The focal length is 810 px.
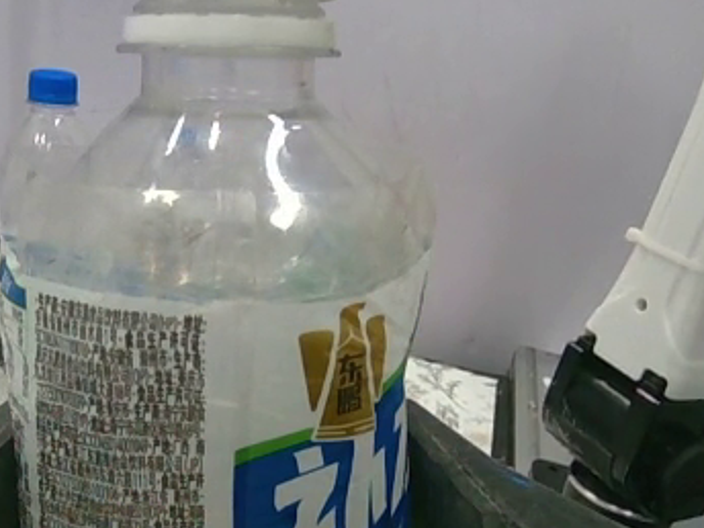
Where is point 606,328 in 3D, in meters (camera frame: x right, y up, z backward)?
(0.134, -0.035, -0.450)

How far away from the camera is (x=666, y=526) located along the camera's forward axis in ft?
1.51

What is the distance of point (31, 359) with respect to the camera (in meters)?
0.10

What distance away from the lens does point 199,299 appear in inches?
3.56

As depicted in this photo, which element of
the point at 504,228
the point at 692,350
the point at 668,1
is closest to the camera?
the point at 692,350

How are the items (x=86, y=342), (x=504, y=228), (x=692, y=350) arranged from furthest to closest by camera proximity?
(x=504, y=228)
(x=692, y=350)
(x=86, y=342)

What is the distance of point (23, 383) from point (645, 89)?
2.212 ft

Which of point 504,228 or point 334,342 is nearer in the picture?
point 334,342

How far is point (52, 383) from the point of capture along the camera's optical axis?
0.10 metres

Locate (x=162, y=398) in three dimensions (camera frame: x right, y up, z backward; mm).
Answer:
(-22, -16, -92)

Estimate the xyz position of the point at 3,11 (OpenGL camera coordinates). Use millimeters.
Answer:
(-337, 246, -750)

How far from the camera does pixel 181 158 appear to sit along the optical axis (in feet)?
0.32

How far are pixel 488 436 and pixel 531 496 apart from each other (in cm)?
55.7

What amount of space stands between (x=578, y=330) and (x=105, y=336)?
72.2 centimetres

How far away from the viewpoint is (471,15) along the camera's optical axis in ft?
2.27

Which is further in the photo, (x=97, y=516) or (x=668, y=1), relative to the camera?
(x=668, y=1)

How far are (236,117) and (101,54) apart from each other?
0.71 metres

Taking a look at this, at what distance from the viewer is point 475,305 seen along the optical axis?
77.9cm

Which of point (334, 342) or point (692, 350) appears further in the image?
point (692, 350)

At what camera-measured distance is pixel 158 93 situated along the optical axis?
0.10 metres

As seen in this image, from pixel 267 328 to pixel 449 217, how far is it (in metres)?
0.67

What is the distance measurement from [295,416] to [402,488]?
28mm

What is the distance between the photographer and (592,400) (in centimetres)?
45.4
